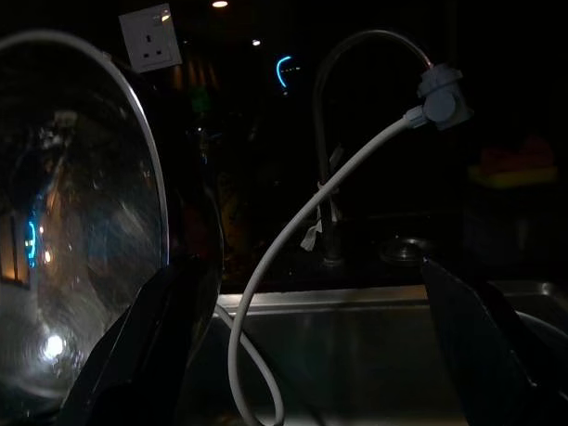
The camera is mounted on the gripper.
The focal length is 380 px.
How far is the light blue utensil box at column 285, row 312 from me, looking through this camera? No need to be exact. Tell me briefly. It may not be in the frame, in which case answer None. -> None
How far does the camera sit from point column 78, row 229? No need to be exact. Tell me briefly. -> The depth is 19 cm.
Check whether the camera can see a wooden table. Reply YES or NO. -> NO
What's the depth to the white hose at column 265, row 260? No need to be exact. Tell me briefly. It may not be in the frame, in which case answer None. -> Estimated at 40 cm.
